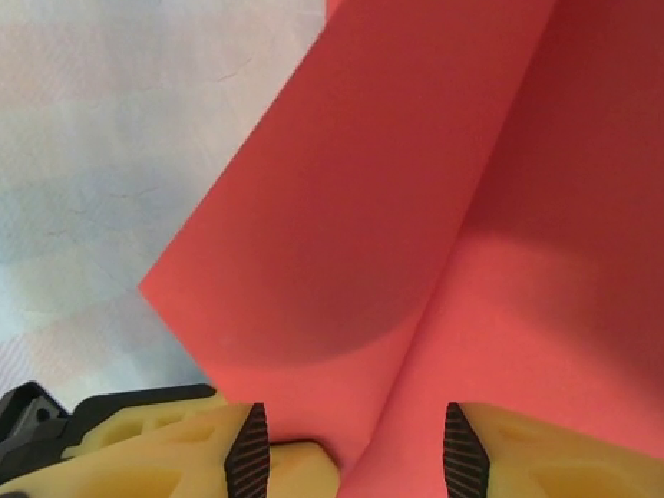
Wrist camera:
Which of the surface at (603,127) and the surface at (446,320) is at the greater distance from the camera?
the surface at (446,320)
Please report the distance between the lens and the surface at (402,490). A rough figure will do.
15 centimetres
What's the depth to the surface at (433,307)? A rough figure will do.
12 centimetres
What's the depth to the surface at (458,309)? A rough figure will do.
12 centimetres
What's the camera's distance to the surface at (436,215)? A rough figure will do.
11 centimetres
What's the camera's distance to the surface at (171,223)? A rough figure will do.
19 centimetres
